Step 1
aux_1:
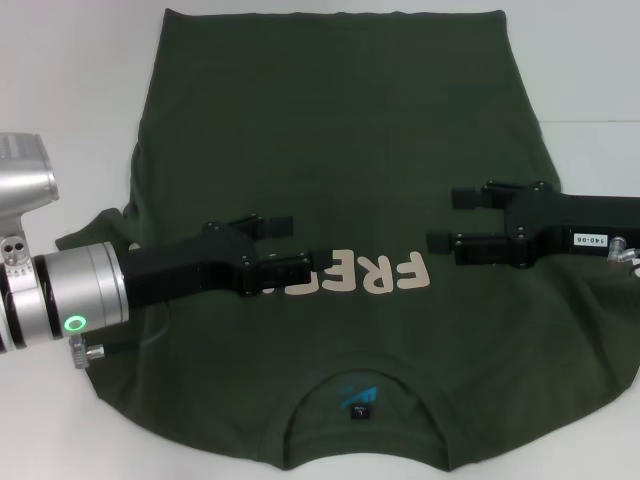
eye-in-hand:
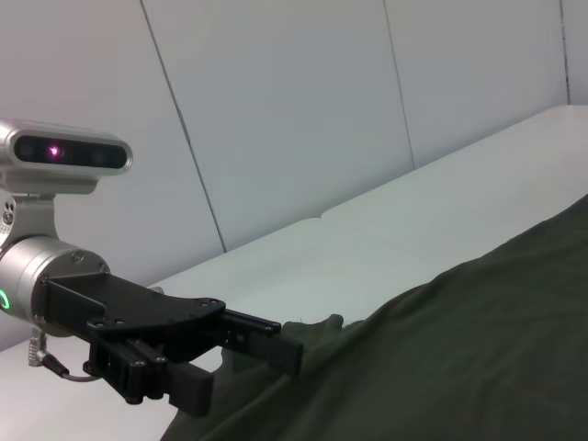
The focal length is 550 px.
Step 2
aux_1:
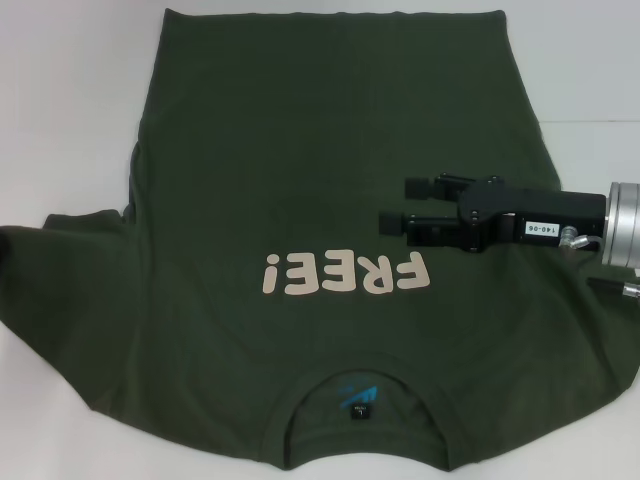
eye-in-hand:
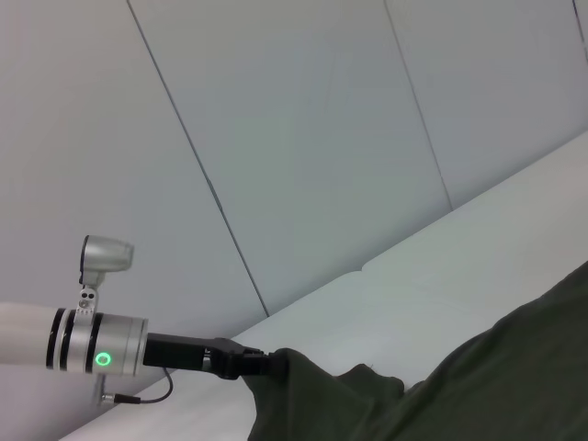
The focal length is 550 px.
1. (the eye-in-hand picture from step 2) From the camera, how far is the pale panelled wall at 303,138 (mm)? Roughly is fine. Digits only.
858
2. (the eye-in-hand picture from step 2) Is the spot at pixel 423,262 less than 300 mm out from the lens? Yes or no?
no
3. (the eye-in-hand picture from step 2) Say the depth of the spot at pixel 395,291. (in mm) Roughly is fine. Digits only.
756
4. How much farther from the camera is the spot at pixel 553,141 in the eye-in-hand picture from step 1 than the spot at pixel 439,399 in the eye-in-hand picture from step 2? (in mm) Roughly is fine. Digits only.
441
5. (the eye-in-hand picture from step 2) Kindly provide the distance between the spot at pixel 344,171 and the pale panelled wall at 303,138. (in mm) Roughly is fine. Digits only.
90
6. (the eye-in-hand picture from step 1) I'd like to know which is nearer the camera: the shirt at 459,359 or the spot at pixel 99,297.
spot at pixel 99,297
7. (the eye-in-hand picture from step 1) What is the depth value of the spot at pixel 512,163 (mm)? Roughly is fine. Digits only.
896
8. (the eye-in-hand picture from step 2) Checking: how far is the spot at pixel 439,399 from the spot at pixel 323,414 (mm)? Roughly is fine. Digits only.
112
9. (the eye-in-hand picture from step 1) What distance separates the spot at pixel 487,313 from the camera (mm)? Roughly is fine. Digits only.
532
